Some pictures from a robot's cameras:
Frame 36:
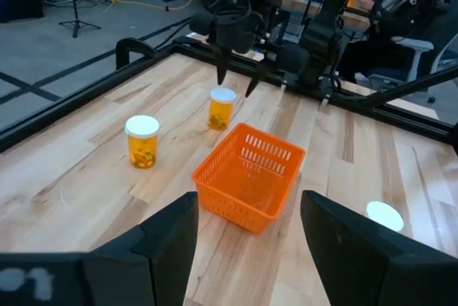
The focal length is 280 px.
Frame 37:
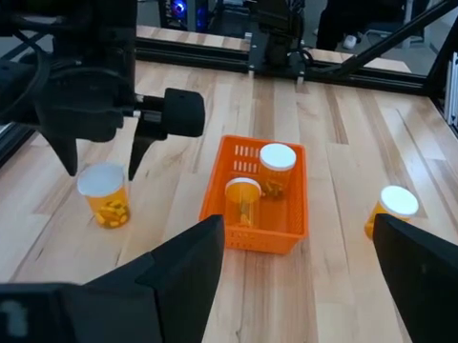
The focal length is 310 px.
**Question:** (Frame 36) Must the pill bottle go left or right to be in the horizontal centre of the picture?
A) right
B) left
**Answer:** A

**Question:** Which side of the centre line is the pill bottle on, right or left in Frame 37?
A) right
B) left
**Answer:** B

